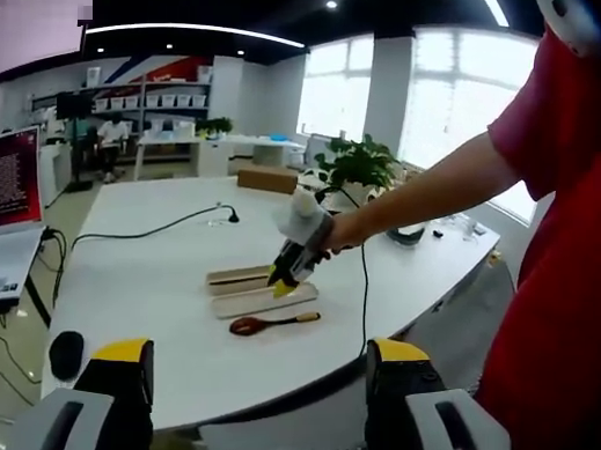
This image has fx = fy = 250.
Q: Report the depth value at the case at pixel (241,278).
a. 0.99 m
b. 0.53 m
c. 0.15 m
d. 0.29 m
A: b.
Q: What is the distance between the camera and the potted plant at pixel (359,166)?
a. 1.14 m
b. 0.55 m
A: a.
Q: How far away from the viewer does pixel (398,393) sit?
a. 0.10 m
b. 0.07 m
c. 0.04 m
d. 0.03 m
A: b.
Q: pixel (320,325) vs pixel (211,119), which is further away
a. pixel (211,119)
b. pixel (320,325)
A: a.
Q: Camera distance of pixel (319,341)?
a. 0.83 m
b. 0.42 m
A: b.
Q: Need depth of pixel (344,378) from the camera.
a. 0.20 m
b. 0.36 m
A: b.
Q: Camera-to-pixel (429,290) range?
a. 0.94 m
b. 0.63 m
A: b.
